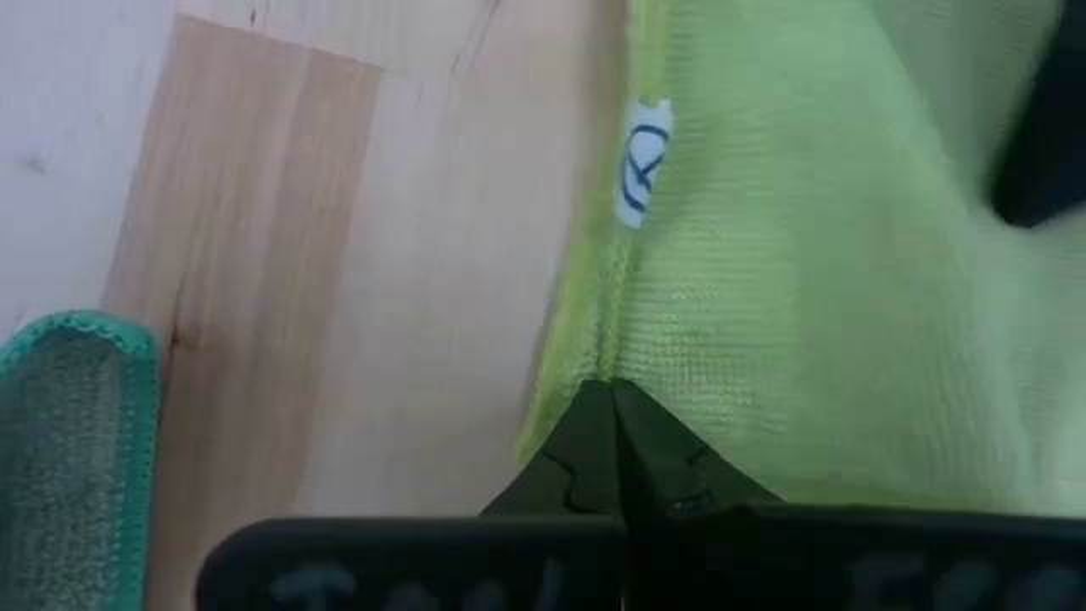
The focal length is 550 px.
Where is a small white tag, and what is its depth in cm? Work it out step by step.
Location: (650, 121)
Opposite edges: (635, 228), (651, 108)
Span in the image = √((651 − 635)² + (228 − 108)²) = 121 px
Real span ≈ 2.5 cm
Distance = focal length × real span ÷ span in the image = 550 × 2.5 ÷ 121 = 11.4 cm
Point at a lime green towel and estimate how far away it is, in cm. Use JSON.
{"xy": [845, 323], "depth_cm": 11.3}
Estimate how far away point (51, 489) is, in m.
0.09
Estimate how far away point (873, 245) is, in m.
0.11
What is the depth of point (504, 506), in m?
0.06
